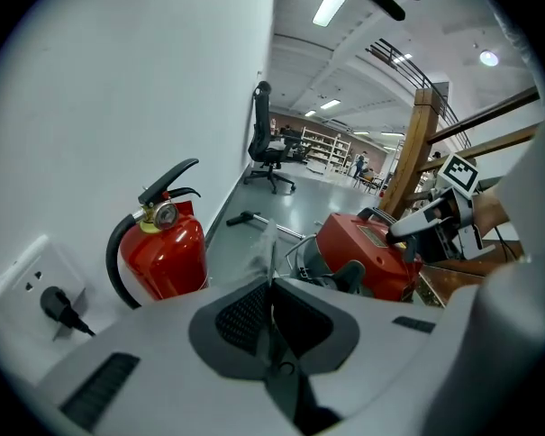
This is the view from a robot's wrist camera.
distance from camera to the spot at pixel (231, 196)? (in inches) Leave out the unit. 43.2
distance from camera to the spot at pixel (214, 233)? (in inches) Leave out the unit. 29.1
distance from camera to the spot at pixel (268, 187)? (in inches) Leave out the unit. 64.2
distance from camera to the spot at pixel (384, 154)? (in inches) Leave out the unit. 169.0
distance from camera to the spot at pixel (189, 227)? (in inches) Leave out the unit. 7.4
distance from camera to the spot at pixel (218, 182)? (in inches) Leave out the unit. 27.4
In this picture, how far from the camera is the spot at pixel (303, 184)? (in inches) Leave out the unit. 85.1
